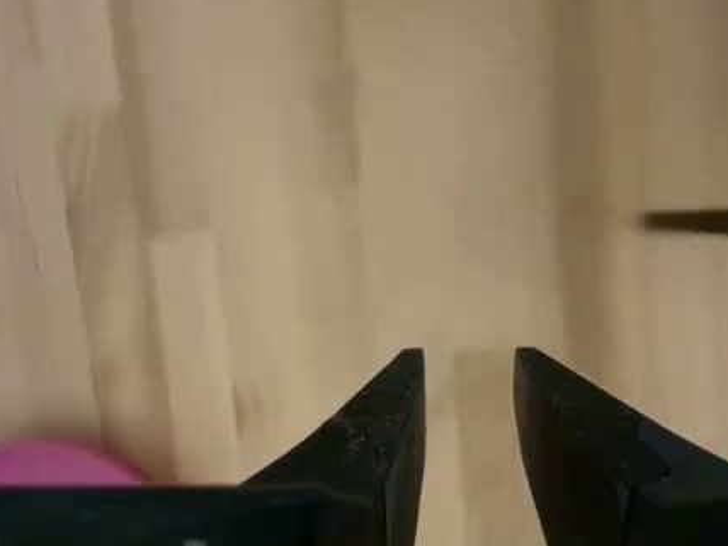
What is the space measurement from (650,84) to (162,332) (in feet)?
1.095

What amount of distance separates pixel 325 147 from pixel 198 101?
0.084 metres

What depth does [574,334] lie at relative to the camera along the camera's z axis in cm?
31.9

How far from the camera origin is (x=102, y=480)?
37.5 cm

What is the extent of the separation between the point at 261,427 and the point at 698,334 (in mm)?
276

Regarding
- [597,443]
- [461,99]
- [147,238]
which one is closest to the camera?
[597,443]

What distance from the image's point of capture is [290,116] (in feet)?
1.112

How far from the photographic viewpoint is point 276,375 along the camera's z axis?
357mm

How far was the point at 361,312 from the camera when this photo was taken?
1.123 feet

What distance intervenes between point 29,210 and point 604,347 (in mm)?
373

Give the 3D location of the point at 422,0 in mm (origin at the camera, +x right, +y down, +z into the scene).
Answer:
(35, -158, 317)

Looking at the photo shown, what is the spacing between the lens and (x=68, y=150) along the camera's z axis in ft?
1.208

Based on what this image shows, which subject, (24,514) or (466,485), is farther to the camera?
(466,485)

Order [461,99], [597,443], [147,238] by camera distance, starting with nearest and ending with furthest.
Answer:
1. [597,443]
2. [461,99]
3. [147,238]

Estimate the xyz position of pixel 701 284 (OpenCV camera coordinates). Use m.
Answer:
(0.198, 0.007, 0.302)

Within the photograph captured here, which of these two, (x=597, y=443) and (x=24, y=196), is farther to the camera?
(x=24, y=196)

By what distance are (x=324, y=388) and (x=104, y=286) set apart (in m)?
0.156

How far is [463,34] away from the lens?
12.38 inches

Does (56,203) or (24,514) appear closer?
(24,514)

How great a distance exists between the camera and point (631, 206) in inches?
12.03

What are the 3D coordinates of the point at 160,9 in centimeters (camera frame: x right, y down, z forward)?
(-12.2, -16.0, 34.7)

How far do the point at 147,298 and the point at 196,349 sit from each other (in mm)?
45

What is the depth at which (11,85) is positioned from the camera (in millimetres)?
371
